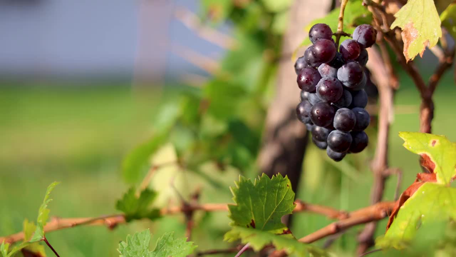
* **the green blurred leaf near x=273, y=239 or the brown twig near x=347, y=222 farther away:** The brown twig
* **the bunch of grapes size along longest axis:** 9.1 centimeters
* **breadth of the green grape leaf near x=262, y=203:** 4.4 centimeters
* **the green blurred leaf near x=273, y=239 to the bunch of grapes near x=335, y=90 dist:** 10.8 centimeters
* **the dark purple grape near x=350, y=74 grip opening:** 1.7 centimeters
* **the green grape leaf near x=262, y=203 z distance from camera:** 45.6 centimeters
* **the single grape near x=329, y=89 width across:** 1.6 centimeters
